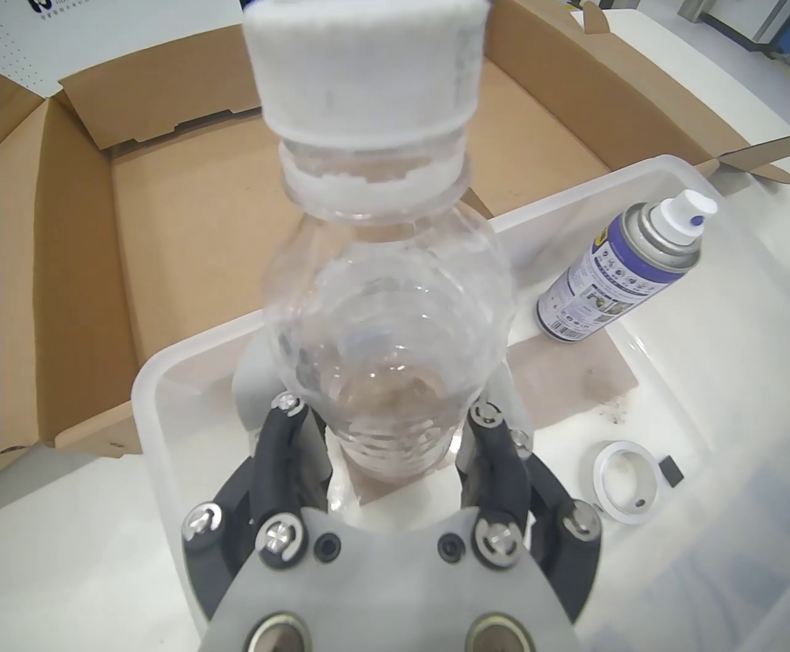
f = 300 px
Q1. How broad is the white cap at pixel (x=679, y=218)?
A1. 2.1 centimeters

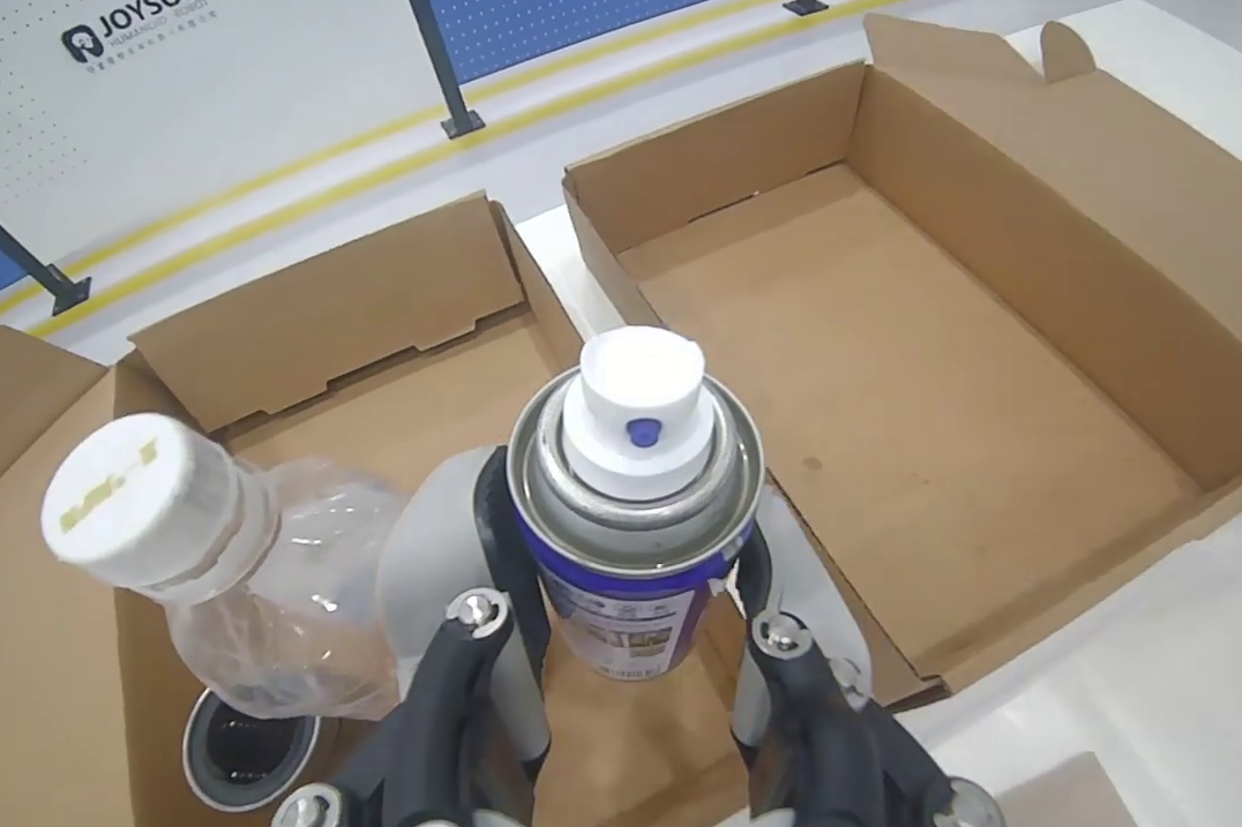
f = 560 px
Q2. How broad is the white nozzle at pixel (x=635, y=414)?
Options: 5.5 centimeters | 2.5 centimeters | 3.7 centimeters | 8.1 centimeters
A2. 2.5 centimeters

